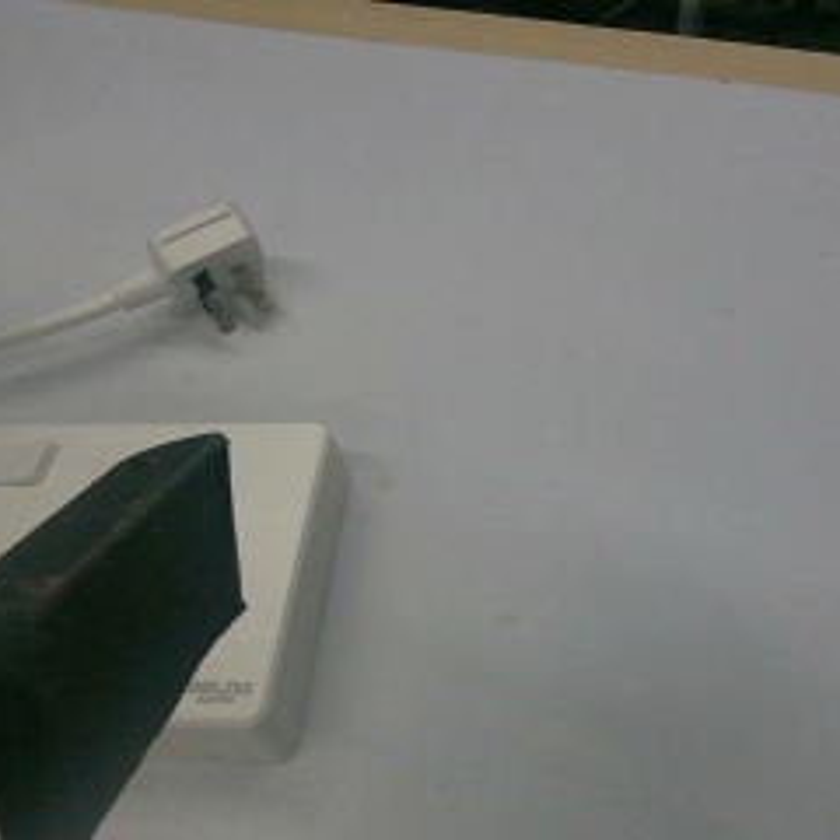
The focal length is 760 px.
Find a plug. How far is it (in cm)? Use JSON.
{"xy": [204, 250], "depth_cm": 26.6}
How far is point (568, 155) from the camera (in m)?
0.347
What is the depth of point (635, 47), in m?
0.429
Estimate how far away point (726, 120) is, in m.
0.357
